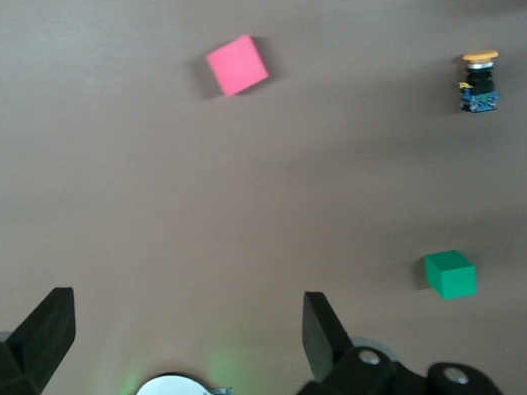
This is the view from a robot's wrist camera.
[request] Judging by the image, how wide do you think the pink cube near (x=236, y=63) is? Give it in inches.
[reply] Around 2.4 inches across.
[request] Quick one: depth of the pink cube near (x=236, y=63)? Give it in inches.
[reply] The pink cube near (x=236, y=63) sits about 19.4 inches away.
